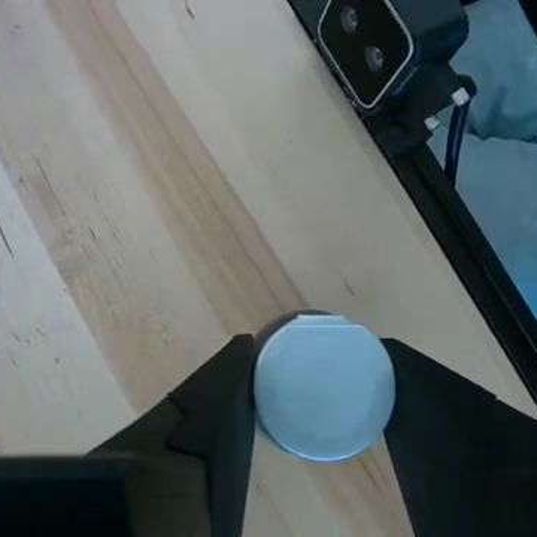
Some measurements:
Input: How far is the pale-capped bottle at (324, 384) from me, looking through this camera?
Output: 8.9 cm
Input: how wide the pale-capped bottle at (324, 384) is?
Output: 2.7 cm
